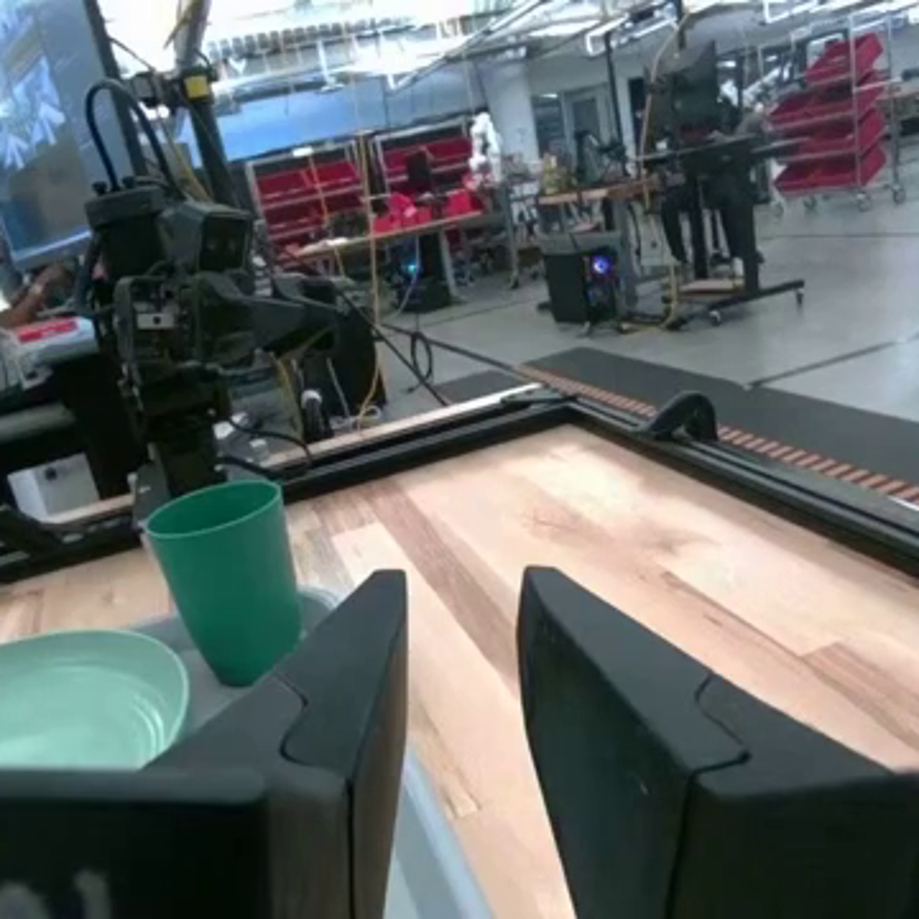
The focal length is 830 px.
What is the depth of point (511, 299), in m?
6.436
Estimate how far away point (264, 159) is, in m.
5.426
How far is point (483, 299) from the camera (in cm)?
634.7
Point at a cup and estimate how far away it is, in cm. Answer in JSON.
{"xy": [220, 575], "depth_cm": 45.7}
